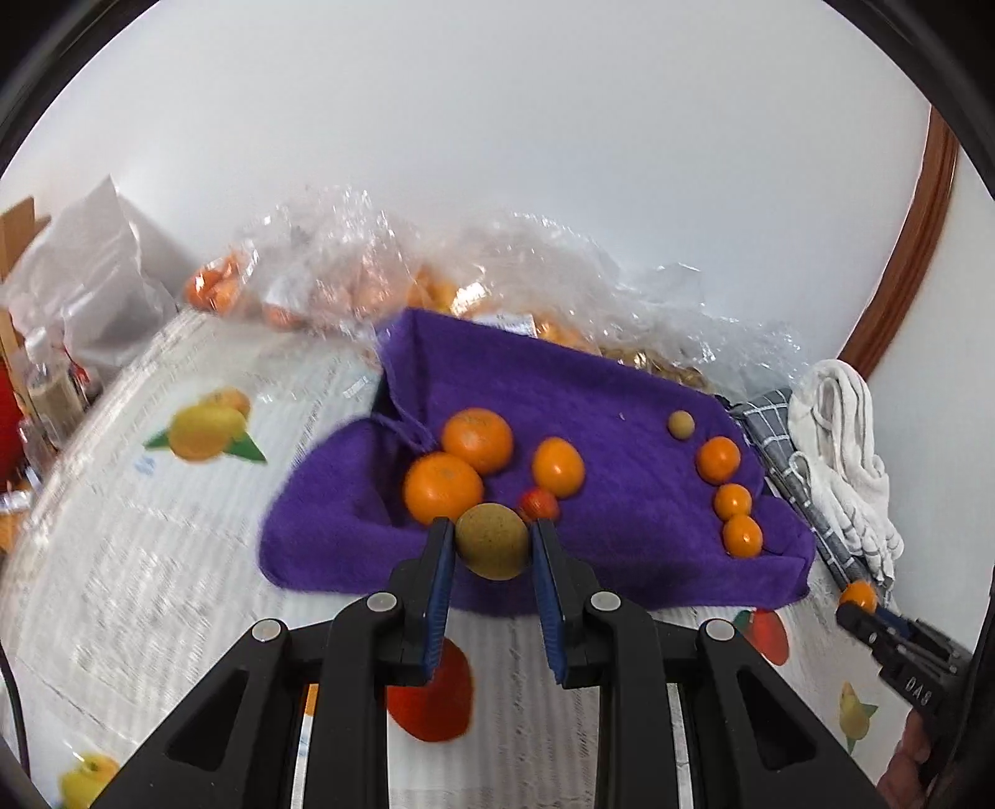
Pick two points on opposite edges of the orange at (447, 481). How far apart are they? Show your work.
Real size ≈ 3.8 cm
Edge pixels: (408, 510), (469, 465)
Size in pixels = √((469 - 408)² + (510 - 465)²) = 76 px
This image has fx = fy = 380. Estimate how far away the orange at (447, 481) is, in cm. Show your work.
Depth = focal length × real size / size in pixels = 380 × 3.8 / 76 = 19.0 cm
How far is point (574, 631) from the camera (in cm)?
7.0
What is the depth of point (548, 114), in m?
0.282
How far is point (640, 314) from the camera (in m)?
0.365
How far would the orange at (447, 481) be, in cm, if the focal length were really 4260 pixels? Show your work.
Depth = focal length × real size / size in pixels = 4260 × 3.8 / 76 = 213.0 cm
